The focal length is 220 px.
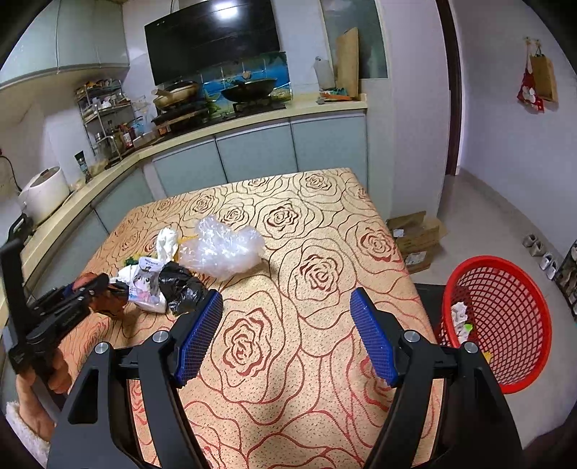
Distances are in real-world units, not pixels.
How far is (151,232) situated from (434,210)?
1.227m

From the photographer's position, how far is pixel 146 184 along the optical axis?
0.993 meters

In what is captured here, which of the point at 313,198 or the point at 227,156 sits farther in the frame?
the point at 227,156

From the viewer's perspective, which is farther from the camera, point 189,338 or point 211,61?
point 211,61

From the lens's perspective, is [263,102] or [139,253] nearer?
[139,253]

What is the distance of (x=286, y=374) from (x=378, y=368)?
13.4cm

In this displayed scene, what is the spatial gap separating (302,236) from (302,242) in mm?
14

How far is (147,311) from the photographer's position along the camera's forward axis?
0.256m

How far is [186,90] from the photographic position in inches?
36.19

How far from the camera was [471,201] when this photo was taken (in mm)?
1373

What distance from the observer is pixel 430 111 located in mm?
664

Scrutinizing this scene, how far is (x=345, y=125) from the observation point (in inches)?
37.48

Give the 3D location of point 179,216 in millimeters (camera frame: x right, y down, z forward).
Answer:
(-239, -46, 455)

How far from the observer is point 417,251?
0.923m

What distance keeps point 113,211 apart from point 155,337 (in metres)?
0.933

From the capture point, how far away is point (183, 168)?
997 millimetres

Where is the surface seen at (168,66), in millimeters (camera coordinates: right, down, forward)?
(-760, -1097, 957)
